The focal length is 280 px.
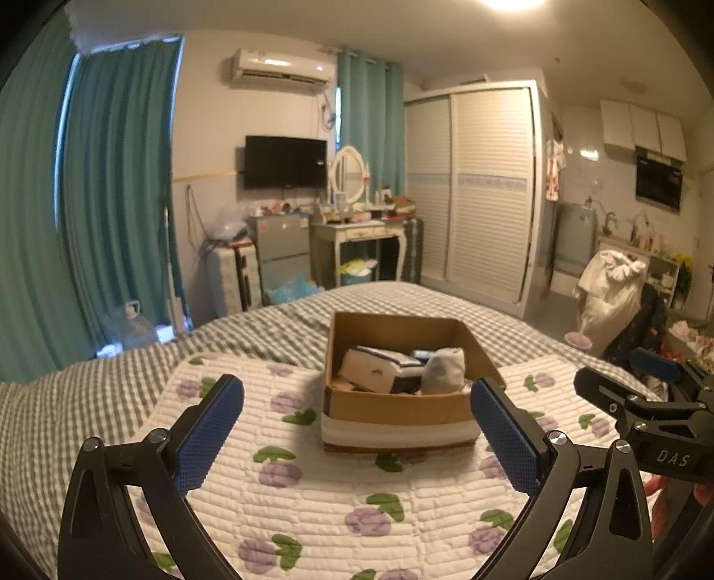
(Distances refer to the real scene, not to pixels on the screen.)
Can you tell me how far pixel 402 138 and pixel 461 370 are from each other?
113.49 inches

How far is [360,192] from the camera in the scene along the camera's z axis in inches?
96.50

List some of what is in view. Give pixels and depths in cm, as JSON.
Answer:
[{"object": "cardboard box", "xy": [393, 402], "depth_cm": 26.7}]

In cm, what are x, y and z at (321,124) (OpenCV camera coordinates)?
(-28.2, -155.3, 207.8)

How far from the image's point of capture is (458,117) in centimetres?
201.6

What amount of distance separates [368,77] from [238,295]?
2.403 meters

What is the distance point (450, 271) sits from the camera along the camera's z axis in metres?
2.600

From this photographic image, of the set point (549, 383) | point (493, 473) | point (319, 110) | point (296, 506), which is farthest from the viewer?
point (319, 110)

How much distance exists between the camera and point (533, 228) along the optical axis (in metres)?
1.819

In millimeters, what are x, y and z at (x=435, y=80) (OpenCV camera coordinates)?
(1005, -2694, 2465)

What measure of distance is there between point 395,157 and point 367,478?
290.5 centimetres

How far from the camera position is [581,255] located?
2.308 meters

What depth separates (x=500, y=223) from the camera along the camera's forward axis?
80.48 inches

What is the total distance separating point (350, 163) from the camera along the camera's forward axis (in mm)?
2292

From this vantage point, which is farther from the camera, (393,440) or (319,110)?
(319,110)

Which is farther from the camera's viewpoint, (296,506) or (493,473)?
(493,473)

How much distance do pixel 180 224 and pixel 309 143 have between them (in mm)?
1209

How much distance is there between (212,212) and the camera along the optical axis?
1.779 metres
